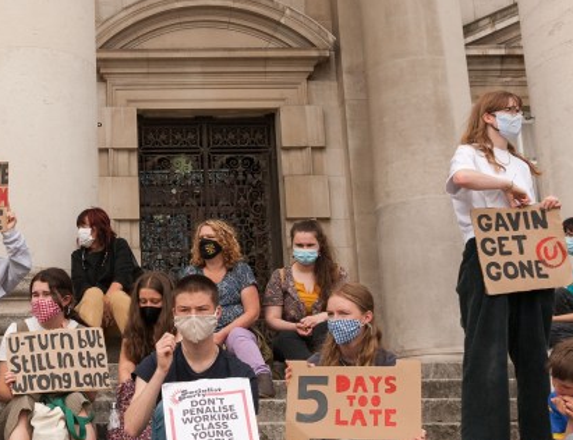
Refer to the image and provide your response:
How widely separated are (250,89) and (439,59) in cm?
233

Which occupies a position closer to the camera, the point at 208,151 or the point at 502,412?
the point at 502,412

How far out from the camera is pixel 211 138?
1476 centimetres

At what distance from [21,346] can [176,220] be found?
26.8 ft

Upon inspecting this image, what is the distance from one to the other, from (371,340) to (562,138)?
3743 millimetres

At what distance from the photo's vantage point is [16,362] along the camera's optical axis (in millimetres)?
6241

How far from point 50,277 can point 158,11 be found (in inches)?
320

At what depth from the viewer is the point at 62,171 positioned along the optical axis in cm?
871

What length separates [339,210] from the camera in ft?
47.0

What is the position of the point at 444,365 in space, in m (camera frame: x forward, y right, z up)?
(9.41, 1.15, -1.08)

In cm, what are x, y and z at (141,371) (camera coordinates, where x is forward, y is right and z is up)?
(600, -70, -74)

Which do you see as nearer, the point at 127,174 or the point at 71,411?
the point at 71,411

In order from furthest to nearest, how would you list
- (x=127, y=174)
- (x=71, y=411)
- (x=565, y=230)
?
(x=127, y=174), (x=565, y=230), (x=71, y=411)

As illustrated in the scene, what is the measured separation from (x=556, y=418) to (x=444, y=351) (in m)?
5.37

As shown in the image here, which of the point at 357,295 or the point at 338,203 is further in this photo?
the point at 338,203

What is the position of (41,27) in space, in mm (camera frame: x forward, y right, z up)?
(8872, -1790, 1414)

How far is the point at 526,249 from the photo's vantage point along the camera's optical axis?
22.1ft

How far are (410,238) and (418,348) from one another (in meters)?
1.21

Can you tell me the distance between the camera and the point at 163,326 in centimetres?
643

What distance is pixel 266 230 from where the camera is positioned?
573 inches

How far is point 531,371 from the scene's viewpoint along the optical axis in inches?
266

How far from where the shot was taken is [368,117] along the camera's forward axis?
14.3 meters

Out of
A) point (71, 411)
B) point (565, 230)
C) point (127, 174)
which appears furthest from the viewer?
point (127, 174)
